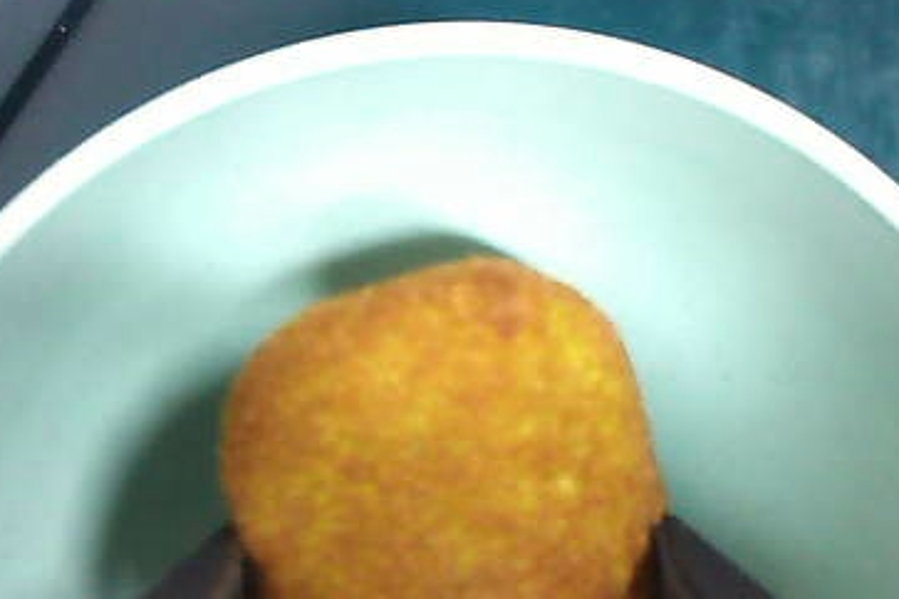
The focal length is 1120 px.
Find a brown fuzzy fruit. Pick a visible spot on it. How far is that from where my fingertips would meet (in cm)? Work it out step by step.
Where the fingertips would meet: at (465, 553), depth ~ 12.3 cm
Brown fuzzy fruit: at (451, 508), depth ~ 10.5 cm
Forward = object depth - fingertip depth = 10.5 - 12.3 = -1.8 cm
Right of the fingertips ~ -0.1 cm
Down from the fingertips ~ -0.9 cm
Distance = sqrt(forward**2 + right**2 + down**2) = sqrt((-1.8)**2 + (-0.1)**2 + (-0.9)**2) = 2.0 cm
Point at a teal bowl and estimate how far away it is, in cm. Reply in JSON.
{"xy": [887, 407], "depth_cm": 12.4}
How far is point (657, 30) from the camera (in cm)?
17.5
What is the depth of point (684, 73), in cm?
11.4
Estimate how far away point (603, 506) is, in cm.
11.0
